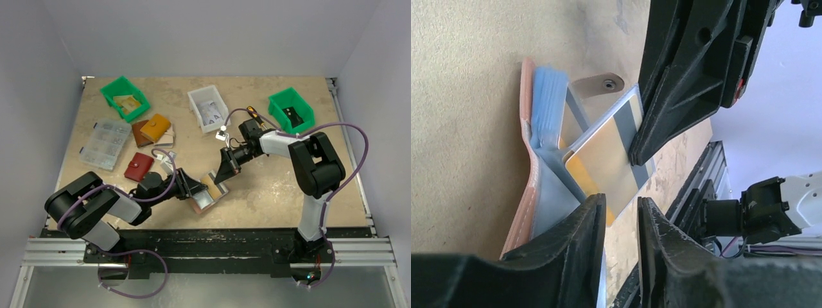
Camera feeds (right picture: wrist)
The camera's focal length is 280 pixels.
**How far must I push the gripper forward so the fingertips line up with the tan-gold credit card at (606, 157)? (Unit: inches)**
0.8 in

